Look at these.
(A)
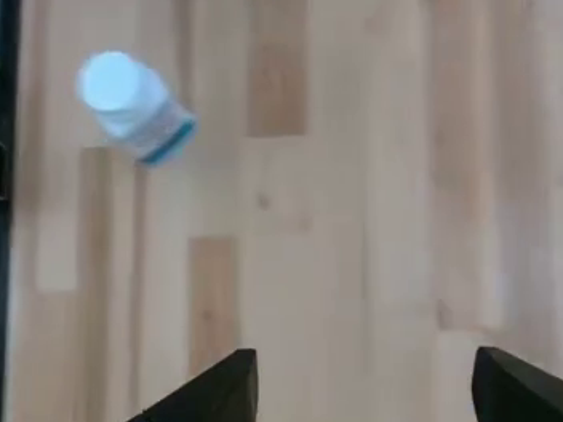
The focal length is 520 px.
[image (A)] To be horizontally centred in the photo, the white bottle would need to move right.
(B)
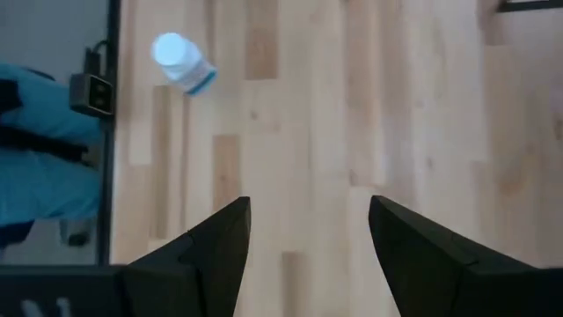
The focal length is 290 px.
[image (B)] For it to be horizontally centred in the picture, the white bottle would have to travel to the right.
